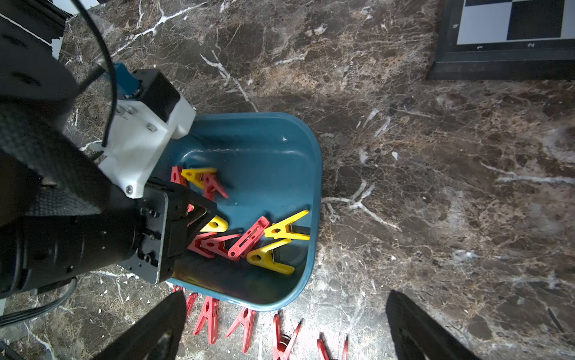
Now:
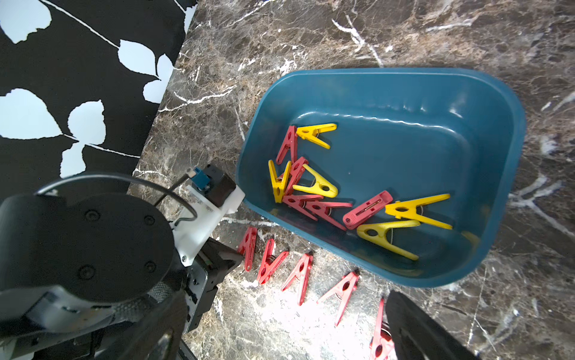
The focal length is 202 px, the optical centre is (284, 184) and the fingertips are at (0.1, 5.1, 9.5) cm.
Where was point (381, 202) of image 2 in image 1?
[259, 228]
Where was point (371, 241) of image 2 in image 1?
[258, 265]
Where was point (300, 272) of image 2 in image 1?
[207, 312]
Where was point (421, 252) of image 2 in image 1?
[296, 264]
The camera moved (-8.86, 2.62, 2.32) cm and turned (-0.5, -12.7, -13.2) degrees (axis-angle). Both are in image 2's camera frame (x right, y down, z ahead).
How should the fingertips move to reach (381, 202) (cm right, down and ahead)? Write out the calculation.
In image 1: (259, 228)
Lens distortion: small
Corrected for the turn = (259, 228) rotated by (0.5, 12.7, 13.2) degrees = (294, 224)
Disparity in x = 294 − 381 = -87 px
Pixels from centre = 294 − 284 = 10 px
Depth = (focal length × move right − pixels from centre × move ahead) / disparity = (202 × (-8.86) − 10 × 2.32) / (-87) = (-1789.72 − 23.2) / (-87) = -1812.92 / (-87) = 20.8 cm
Right of the camera ≈ 10.0 cm
Down from the camera ≈ 1.7 cm
From the fingertips = (right, down, depth) − fingertips = (10.0, 1.7, 20.8) − (0.1, 5.1, 9.5) = (9.9, -3.4, 11.3) cm
Between the fingers? no
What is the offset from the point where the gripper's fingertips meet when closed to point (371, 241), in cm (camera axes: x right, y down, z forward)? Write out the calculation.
In image 1: (258, 265)
Lens distortion: small
Corrected for the turn = (258, 265) rotated by (0.5, 12.7, 13.2) degrees = (285, 259)
Disparity in x = 285 − 371 = -86 px
Pixels from centre = 285 − 284 = 1 px
Depth = (focal length × move right − pixels from centre × move ahead) / disparity = (202 × (-8.86) − 1 × 2.32) / (-86) = (-1789.72 − 2.32) / (-86) = -1792.04 / (-86) = 20.8 cm
Right of the camera ≈ 9.0 cm
Down from the camera ≈ 5.4 cm
From the fingertips = (right, down, depth) − fingertips = (9.0, 5.4, 20.8) − (0.1, 5.1, 9.5) = (8.9, 0.3, 11.3) cm
Between the fingers? no
